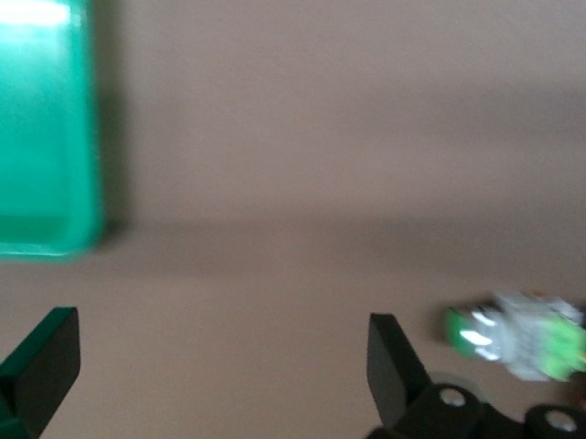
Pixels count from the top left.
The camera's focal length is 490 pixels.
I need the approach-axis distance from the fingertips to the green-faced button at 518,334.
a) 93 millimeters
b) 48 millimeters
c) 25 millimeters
a)

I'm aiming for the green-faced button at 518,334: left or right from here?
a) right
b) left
a)

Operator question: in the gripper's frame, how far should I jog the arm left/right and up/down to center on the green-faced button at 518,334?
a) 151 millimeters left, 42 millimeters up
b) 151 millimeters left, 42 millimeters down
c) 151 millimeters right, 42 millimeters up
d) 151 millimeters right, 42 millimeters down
d)

